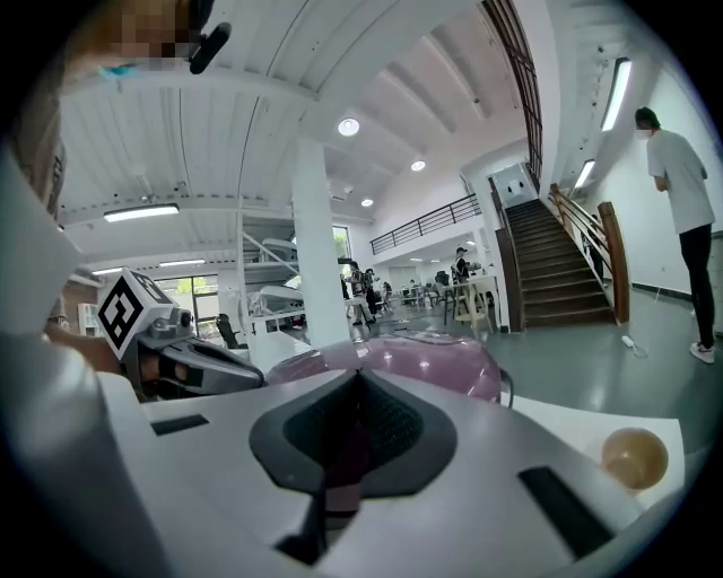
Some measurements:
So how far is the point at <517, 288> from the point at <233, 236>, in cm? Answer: It comes to 541.7 centimetres.
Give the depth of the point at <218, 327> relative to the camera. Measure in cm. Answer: Around 246.7 centimetres.
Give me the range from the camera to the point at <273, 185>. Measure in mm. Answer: It's about 2154 millimetres away.
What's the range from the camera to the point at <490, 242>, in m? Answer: The depth is 1.831 metres.
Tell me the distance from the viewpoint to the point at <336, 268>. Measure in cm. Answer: I'd say 132.7 centimetres.
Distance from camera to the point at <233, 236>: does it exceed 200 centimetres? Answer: yes
